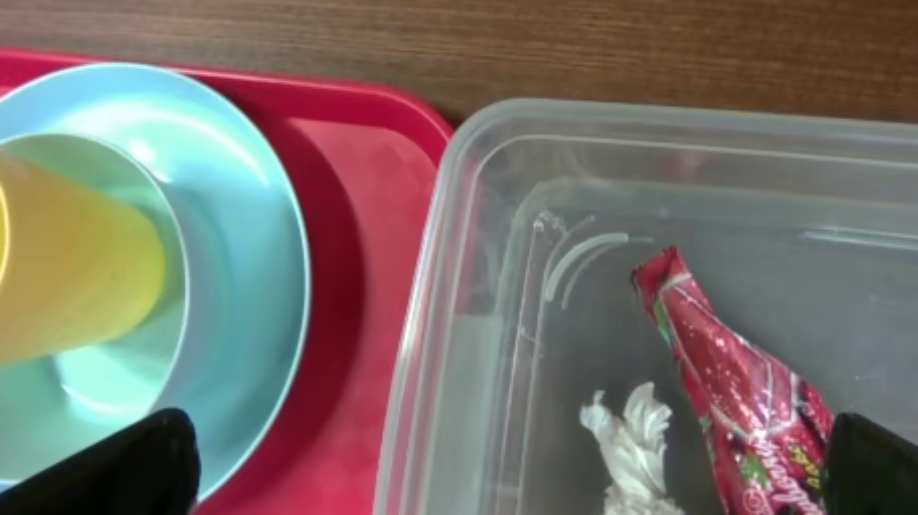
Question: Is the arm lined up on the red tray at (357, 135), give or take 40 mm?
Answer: no

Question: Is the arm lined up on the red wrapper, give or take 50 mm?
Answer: no

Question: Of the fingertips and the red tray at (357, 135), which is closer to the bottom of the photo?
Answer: The fingertips are closer to the bottom edge than the red tray at (357, 135).

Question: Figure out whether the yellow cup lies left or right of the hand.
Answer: I'm going with left.

